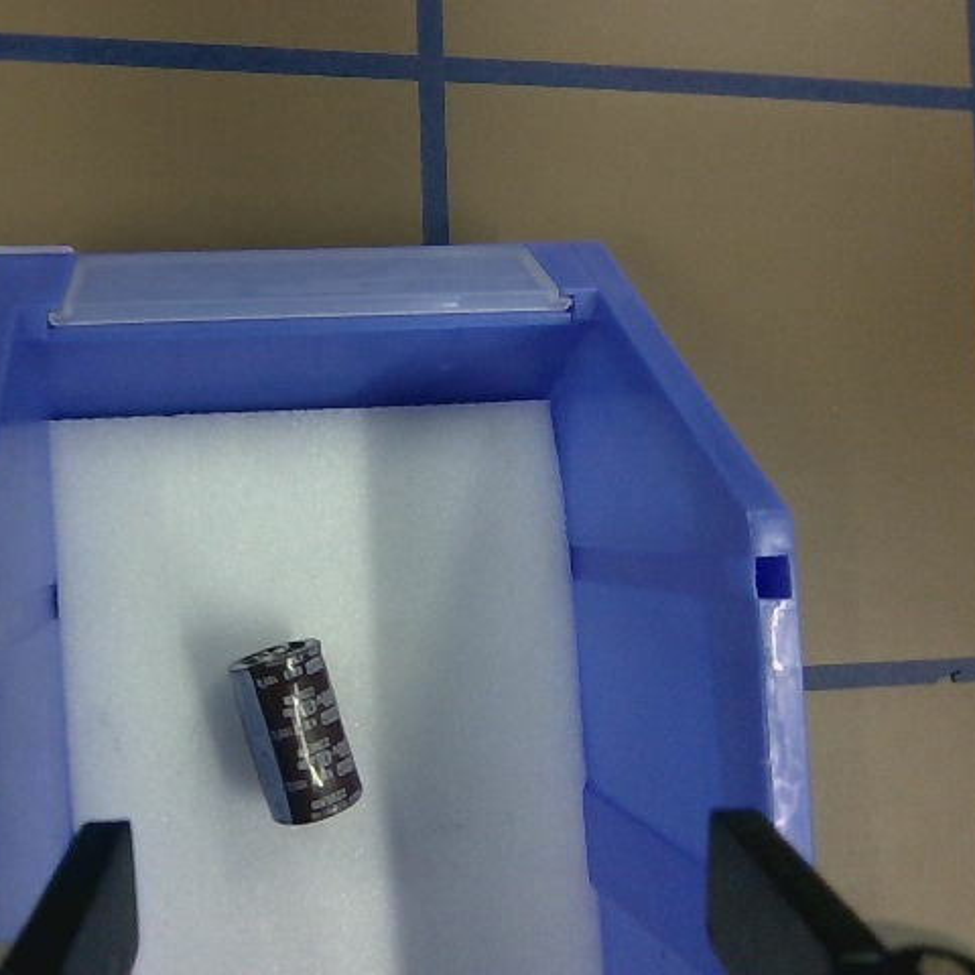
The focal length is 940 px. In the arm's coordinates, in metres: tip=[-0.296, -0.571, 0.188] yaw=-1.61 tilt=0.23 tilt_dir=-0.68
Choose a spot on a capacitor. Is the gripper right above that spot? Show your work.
Capacitor: at (287, 705)
Spot straight below the gripper: (326, 719)
Error right in the picture ≈ -0.012 m
Error up in the picture ≈ 0.005 m
Picture right, in the arm's axes = (cos(yaw), sin(yaw)) = (cos(-1.61), sin(-1.61)) = (-0.039, -0.999)
Picture up, in the arm's axes = (-sin(yaw), cos(yaw)) = (0.999, -0.039)
Move = error right × picture right + error up × picture up = -0.012 × (-0.039, -0.999) + 0.005 × (0.999, -0.039) = (0.005, 0.012) m
New position = tip + move = (-0.296, -0.571) + (0.005, 0.012) = (-0.291, -0.559) m
Distance to move = √(0.005² + 0.012²) = 0.013 m
Lined up (within 0.02 m)? 0.013 < 0.02, so yes
